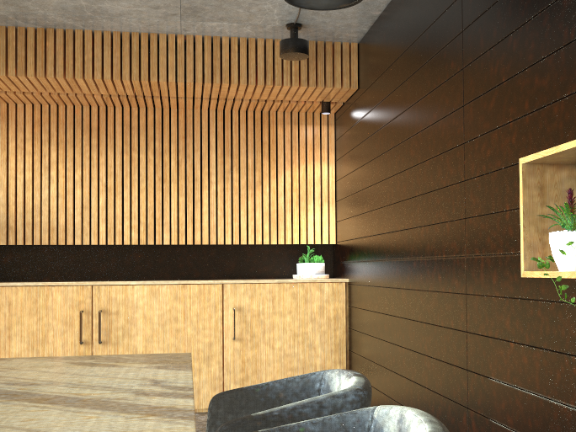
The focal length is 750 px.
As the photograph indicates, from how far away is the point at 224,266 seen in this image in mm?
8086

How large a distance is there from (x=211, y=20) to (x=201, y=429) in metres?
3.50

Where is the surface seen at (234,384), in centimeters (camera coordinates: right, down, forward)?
(-52, 163, 722)

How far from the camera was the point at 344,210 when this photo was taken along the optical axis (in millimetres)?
7638

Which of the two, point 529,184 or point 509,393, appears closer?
point 529,184

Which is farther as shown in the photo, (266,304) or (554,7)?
(266,304)

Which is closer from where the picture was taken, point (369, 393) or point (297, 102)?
point (369, 393)

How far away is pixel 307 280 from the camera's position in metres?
7.37

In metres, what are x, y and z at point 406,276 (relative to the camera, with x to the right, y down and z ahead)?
(0.87, 0.45, 5.47)

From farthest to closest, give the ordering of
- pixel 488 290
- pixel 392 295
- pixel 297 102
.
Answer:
pixel 297 102 > pixel 392 295 > pixel 488 290

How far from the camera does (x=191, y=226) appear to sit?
7873 millimetres

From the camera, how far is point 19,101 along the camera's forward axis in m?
7.61

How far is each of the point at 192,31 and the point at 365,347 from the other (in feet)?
10.6

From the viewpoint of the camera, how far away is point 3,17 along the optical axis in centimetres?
643

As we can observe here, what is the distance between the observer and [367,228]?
6668mm

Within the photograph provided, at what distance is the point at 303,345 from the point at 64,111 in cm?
340

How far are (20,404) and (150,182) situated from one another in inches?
215

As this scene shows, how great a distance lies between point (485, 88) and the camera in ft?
13.2

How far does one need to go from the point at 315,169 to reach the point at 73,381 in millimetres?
5329

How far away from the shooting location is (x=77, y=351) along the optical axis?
7048 millimetres

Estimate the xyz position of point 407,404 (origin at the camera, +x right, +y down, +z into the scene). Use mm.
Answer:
(878, 1391, 5420)

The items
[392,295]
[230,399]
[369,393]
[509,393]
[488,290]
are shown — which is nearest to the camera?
[369,393]

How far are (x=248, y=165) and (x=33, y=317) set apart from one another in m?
2.63
